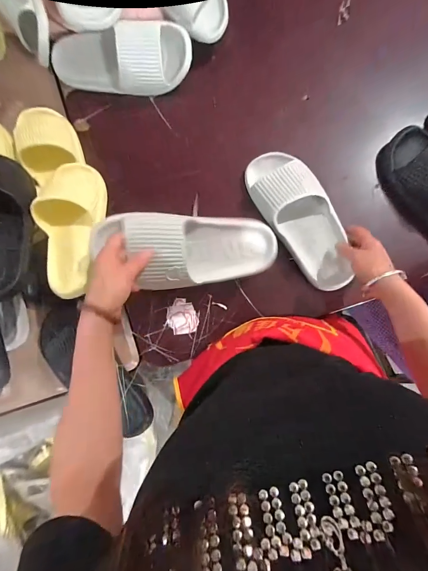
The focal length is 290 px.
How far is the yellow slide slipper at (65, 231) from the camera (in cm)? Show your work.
Opposite edges: (88, 165), (52, 291)
True size across the line of sight ≈ 21.7 cm
Size in pixels = sqrt((88 - 52)^2 + (291 - 165)^2) = 131 px
Distance from the camera = focal length * true size / size in pixels = 290 * 21.7 / 131 = 48.0 cm
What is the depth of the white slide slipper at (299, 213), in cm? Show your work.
Opposite edges: (261, 155), (348, 285)
True size across the line of sight ≈ 26.9 cm
Size in pixels = sqrt((348 - 261)^2 + (285 - 155)^2) = 156 px
Distance from the camera = focal length * true size / size in pixels = 290 * 26.9 / 156 = 50.0 cm
